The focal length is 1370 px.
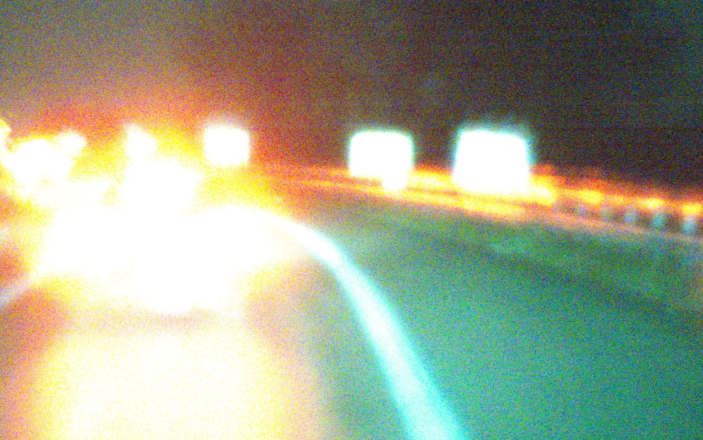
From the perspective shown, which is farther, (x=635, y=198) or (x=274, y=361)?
(x=635, y=198)

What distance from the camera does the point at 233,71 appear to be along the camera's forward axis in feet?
181

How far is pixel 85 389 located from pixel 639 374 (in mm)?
4123

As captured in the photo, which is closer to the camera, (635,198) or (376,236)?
(635,198)

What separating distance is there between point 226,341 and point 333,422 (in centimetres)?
384

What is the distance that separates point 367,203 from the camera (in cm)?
4060

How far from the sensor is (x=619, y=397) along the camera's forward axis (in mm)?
9493

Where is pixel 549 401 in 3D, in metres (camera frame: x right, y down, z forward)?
(1.35, 1.23, 9.36)

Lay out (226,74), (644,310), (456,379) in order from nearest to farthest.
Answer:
1. (456,379)
2. (644,310)
3. (226,74)

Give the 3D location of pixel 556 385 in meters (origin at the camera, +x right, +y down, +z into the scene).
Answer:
(1.46, 1.17, 9.76)

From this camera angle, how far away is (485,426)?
8.31 metres

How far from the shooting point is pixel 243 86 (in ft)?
182

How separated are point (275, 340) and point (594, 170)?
20273 millimetres

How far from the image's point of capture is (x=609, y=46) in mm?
36848

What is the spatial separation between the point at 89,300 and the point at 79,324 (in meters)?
0.25

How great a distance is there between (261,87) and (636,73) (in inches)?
863

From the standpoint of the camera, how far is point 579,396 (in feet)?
30.6

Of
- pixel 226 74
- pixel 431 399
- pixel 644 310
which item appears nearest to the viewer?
pixel 431 399

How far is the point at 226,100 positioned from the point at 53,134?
1593 centimetres

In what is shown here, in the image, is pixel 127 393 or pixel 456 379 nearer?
pixel 127 393

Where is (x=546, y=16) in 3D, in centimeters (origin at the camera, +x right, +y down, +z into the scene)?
(530, -551, 3724)

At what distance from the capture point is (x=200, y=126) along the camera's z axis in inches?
2172

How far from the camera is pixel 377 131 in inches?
1593
